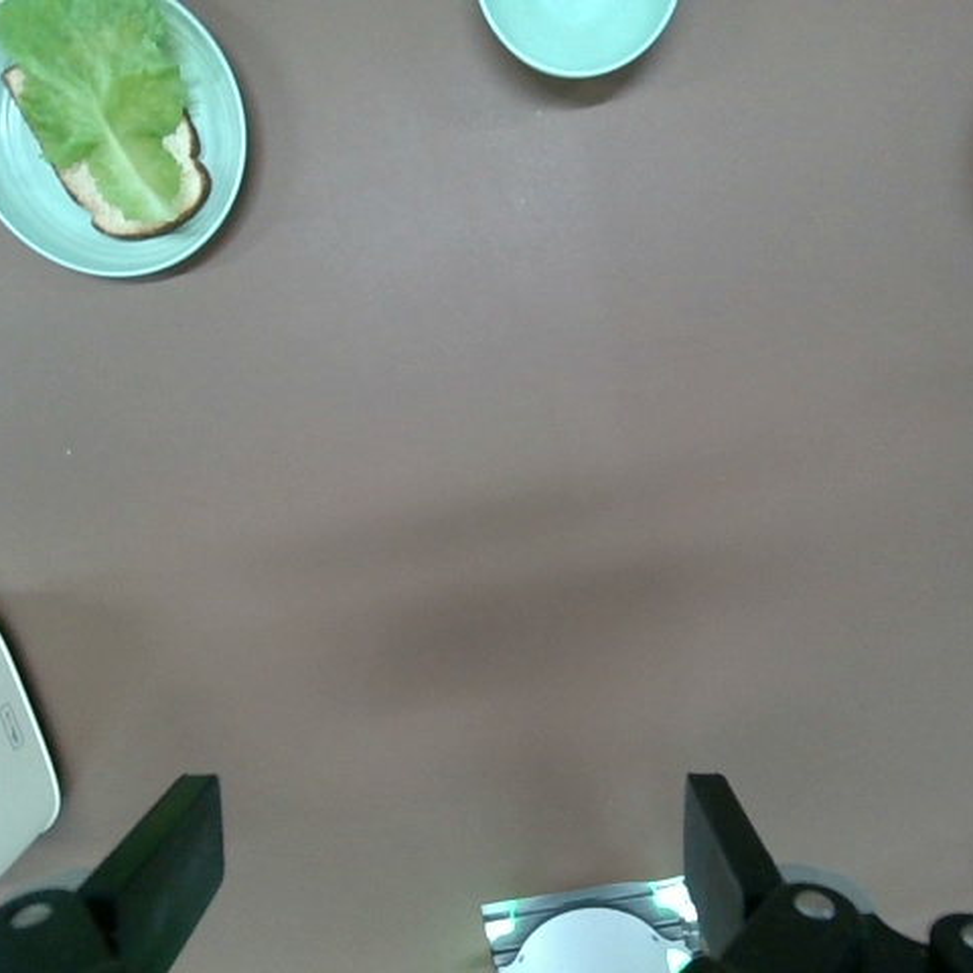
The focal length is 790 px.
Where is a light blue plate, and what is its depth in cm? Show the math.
Location: (568, 39)
Edge pixels: (501, 39), (655, 39)
Span in pixels = 655 - 501 = 154 px
Actual span ≈ 10.2 cm
Distance = focal length × actual span / span in pixels = 790 × 10.2 / 154 = 52.3 cm
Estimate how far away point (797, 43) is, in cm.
55.1
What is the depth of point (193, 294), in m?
0.588
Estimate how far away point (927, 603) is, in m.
0.647
